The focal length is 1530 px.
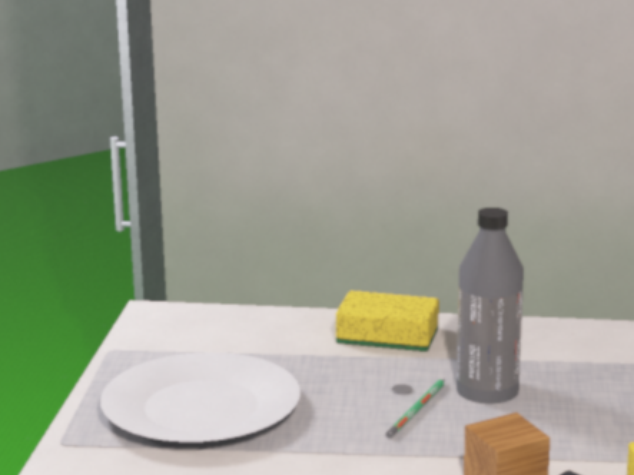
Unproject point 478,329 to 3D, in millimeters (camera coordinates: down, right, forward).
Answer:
(91, 160, 1509)

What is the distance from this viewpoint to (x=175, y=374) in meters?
1.59

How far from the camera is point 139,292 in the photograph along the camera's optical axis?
2369 millimetres

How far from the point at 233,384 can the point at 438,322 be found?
26.4cm

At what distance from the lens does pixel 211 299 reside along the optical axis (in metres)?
2.03

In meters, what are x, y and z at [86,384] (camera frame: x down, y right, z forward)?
(0.152, -0.239, 1.596)

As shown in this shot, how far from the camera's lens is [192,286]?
202.8 cm

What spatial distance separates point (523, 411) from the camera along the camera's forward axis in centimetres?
151.9

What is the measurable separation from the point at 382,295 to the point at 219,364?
0.710 feet

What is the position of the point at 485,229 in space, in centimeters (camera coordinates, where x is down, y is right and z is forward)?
(-0.8, 16.5, 149.2)

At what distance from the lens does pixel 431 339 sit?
1.67 meters

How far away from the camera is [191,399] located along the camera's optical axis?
5.071 feet

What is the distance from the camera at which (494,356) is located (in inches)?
59.70

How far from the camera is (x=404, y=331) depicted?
1653 millimetres
